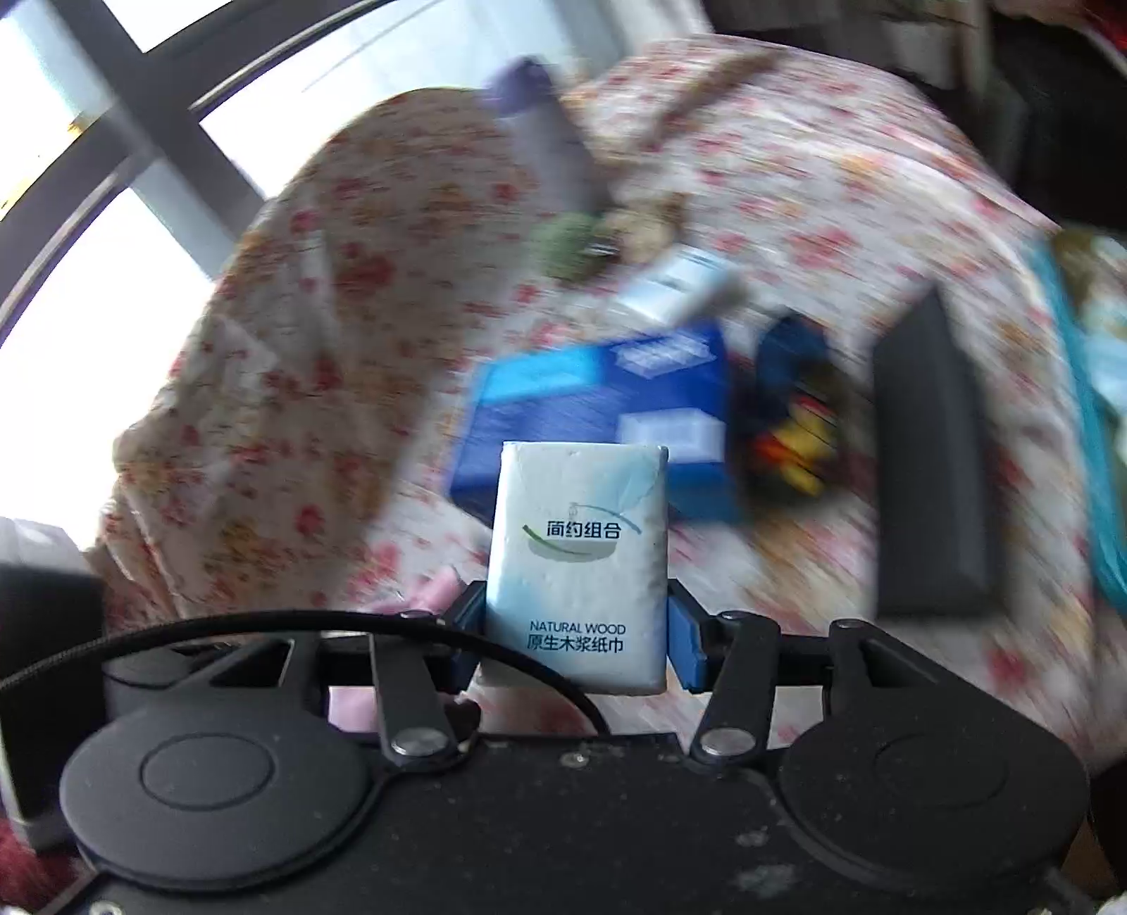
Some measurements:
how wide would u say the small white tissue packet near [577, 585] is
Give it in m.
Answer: approx. 0.041 m
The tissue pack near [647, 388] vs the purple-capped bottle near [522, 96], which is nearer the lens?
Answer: the tissue pack
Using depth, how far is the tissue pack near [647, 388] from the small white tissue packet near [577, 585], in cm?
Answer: approx. 14.8 cm
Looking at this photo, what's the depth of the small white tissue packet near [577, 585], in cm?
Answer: approx. 11.7 cm
